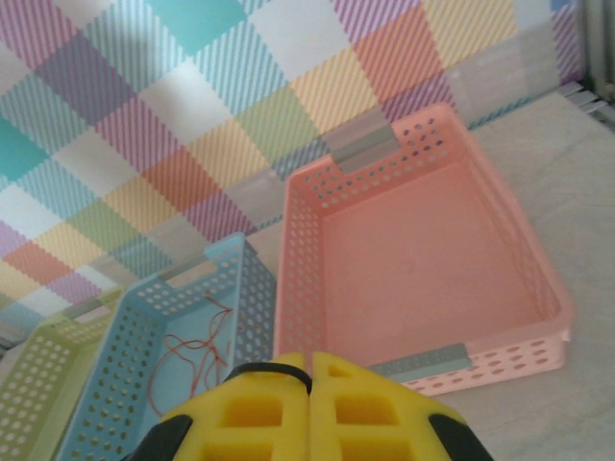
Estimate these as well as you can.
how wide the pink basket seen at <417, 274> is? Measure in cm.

~21.5 centimetres.

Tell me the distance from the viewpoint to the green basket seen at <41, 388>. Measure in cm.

~56.8 centimetres.

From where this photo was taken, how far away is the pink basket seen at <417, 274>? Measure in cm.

~38.6 centimetres.

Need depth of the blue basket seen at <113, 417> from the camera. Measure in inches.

~17.0 inches.

